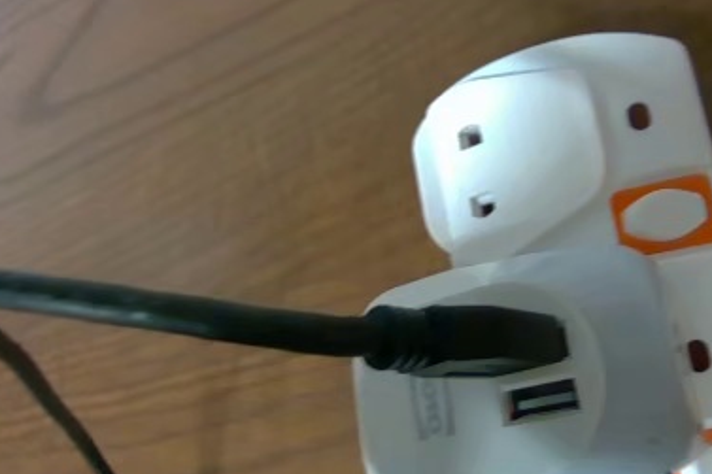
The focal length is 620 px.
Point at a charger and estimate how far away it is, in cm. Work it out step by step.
Pixel: (490, 448)
Endpoints: (359, 418), (677, 352)
Apparent span = sqrt((677 - 359)^2 + (418 - 352)^2) = 325 px
Actual span: about 6.3 cm
Depth = focal length * actual span / apparent span = 620 * 6.3 / 325 = 12.0 cm
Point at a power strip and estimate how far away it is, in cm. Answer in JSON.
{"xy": [565, 161], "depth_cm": 14.0}
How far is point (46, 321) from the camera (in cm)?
29.0
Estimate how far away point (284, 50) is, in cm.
22.5
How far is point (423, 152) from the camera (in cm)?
15.8
